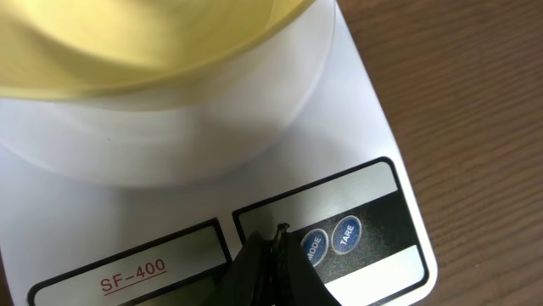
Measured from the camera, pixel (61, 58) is 85mm away.
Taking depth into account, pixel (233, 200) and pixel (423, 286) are 86mm apart.
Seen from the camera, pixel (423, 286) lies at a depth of 113mm.
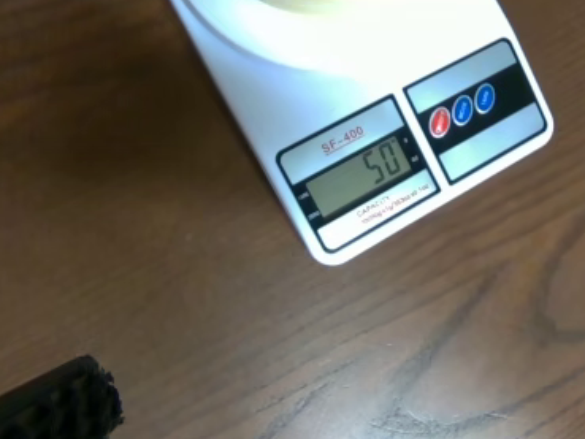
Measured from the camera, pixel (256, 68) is 245mm away.
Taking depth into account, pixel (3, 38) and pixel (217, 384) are 195mm apart.
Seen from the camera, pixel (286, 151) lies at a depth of 245mm.
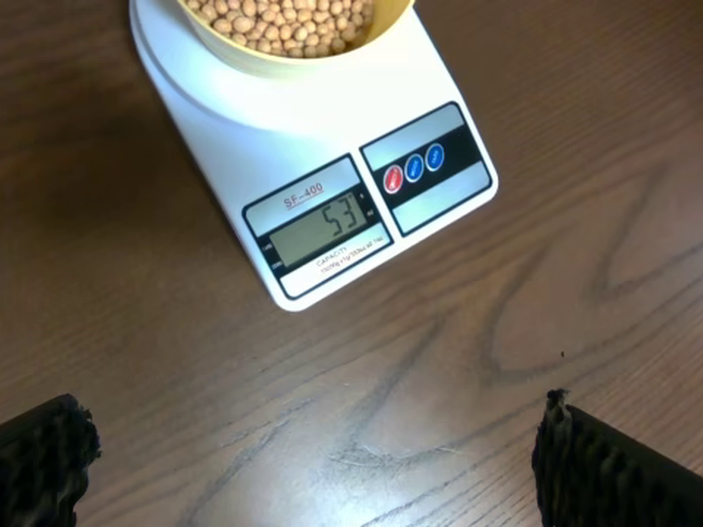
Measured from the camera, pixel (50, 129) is 238mm away.
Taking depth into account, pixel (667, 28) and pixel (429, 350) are 294mm apart.
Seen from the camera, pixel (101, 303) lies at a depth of 237mm.
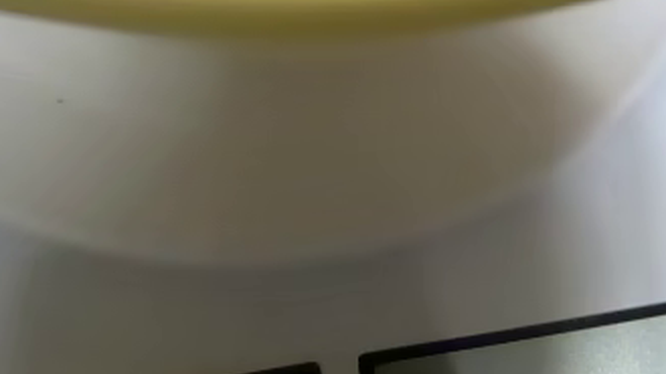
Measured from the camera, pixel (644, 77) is 92mm away.
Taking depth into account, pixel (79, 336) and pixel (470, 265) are 52mm apart.
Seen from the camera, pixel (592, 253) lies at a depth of 91mm.
